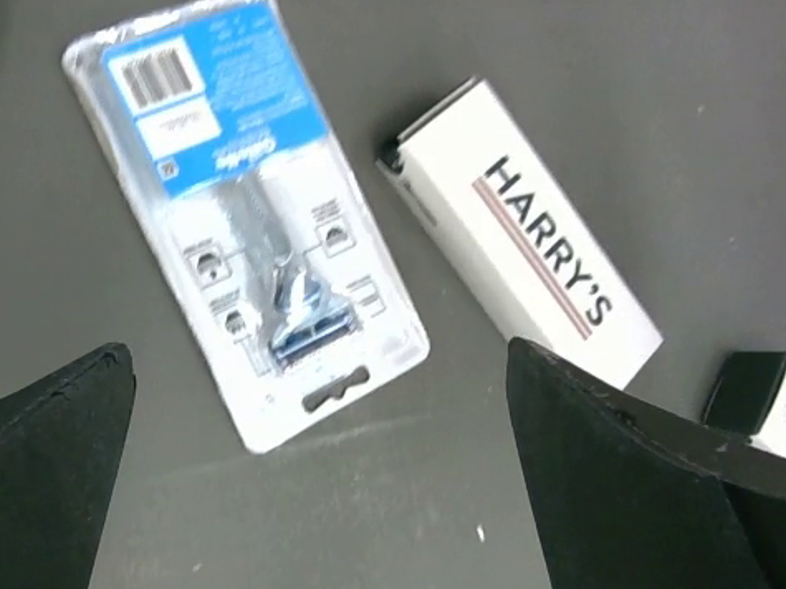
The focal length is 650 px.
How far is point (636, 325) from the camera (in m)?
0.326
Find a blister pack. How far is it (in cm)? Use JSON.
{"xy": [225, 156], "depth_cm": 28.0}
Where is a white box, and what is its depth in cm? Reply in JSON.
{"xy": [464, 166], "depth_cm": 30.3}
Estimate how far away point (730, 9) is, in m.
0.419
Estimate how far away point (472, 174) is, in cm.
30.4
